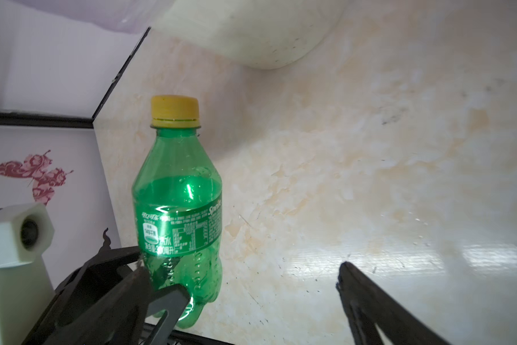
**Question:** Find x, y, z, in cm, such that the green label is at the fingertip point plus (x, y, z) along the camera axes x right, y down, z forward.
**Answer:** (-4.3, -0.9, 2.8)

